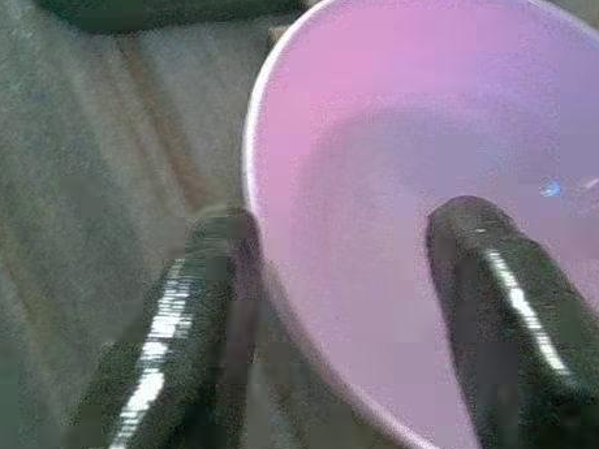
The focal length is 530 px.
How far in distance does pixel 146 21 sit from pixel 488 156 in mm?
132

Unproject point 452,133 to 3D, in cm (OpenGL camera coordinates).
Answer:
(5.5, 3.3, -18.8)

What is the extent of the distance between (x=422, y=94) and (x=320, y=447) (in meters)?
0.118

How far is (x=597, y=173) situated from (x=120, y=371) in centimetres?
17.1

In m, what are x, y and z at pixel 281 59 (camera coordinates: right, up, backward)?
(-0.005, 0.050, -0.157)

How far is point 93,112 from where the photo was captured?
17.1 cm

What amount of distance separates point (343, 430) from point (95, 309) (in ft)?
0.254

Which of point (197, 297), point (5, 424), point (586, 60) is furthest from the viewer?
point (586, 60)

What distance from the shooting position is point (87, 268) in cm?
15.3

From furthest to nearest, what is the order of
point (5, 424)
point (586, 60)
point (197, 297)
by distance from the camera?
1. point (586, 60)
2. point (5, 424)
3. point (197, 297)

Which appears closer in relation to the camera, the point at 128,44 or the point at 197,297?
the point at 197,297

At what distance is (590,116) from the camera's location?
0.174 metres

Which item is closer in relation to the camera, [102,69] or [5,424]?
[5,424]

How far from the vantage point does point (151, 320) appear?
0.217ft

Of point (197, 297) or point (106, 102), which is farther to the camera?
point (106, 102)

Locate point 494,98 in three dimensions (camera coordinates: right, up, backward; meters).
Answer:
(0.069, 0.045, -0.184)

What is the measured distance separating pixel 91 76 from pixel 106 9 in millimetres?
23

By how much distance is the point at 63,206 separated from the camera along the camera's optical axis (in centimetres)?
15.8

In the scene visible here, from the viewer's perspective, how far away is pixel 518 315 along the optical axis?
0.216 feet

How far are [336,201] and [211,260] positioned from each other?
0.327 ft

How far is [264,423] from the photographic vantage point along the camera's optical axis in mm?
150

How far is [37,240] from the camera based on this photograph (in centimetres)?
15.3

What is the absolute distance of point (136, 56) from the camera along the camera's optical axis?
0.183m
